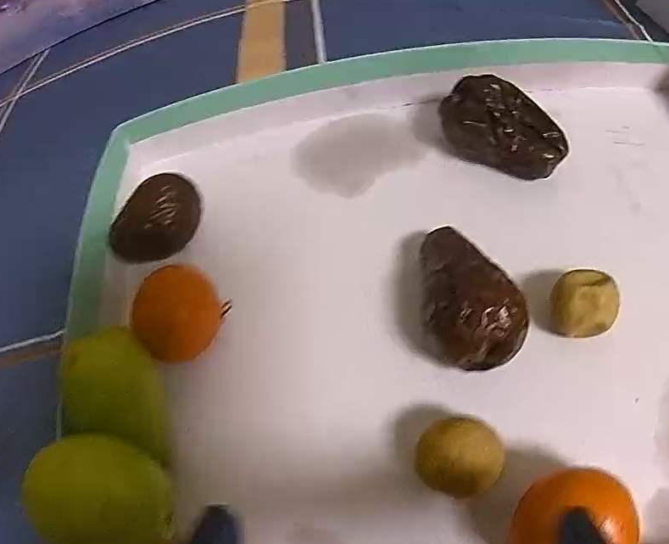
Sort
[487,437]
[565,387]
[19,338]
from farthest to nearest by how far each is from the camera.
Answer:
[19,338]
[565,387]
[487,437]

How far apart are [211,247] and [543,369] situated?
5.52 inches

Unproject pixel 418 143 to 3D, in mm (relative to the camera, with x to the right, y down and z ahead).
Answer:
(36, -58, 226)

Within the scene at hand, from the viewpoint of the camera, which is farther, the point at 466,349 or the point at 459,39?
the point at 459,39

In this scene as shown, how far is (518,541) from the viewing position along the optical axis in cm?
12.3

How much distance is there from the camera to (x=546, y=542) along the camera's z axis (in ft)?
0.38

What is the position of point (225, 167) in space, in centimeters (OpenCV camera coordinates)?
(-5.1, -5.0, 23.9)

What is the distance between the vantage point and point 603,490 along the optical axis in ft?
0.39

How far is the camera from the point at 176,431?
17.9 centimetres

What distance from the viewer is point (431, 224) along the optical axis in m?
0.20

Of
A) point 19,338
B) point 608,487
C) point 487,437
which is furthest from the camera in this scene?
point 19,338

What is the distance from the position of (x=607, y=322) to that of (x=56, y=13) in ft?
1.49

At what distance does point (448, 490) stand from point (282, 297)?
0.10m

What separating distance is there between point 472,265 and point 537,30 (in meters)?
0.19

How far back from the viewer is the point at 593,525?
0.09 meters

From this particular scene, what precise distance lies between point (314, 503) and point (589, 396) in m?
0.10

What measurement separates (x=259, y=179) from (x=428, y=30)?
134mm

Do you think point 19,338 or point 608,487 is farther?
point 19,338

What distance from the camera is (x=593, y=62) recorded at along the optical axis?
21.9cm

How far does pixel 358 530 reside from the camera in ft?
0.49

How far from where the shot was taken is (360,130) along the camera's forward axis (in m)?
0.24

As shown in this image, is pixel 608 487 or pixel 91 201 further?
pixel 91 201

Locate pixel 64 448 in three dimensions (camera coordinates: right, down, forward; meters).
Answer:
(-0.079, 0.046, 0.130)
